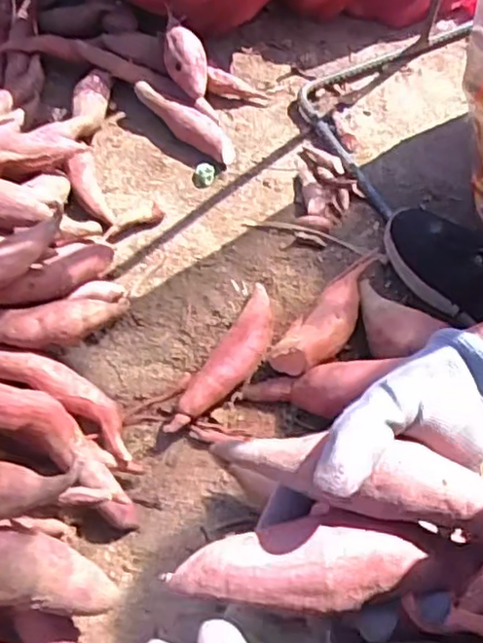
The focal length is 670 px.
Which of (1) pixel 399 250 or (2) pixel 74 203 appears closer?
(1) pixel 399 250

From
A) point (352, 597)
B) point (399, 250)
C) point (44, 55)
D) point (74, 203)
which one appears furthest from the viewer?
point (44, 55)

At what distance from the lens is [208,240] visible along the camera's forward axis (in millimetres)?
754

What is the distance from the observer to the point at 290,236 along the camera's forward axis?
2.449 ft

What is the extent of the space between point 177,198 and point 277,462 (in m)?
0.522

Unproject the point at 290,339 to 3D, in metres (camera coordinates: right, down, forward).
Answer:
(0.046, 0.017, 0.628)

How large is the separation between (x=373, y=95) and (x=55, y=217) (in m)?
0.486

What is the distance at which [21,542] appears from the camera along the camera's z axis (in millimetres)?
460

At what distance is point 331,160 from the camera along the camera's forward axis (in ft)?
2.619

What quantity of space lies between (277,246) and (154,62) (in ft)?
1.012

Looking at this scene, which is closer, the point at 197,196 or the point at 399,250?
the point at 399,250

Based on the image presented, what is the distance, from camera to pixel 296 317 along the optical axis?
69.3cm

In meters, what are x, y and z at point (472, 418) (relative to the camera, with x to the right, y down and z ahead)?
(0.109, 0.046, 0.316)

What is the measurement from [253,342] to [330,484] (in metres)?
0.353

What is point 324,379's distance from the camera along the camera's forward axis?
604mm

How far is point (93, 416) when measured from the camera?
2.013ft

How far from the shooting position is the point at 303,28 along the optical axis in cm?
96.9

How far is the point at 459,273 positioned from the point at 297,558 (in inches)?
15.91

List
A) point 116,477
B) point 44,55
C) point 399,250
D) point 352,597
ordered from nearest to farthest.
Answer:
point 352,597 < point 116,477 < point 399,250 < point 44,55

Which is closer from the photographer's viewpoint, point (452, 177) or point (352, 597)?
point (352, 597)

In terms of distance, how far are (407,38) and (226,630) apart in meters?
0.893

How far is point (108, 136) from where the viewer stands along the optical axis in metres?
0.844

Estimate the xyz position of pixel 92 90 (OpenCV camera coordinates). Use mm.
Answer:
(-184, -286, 832)
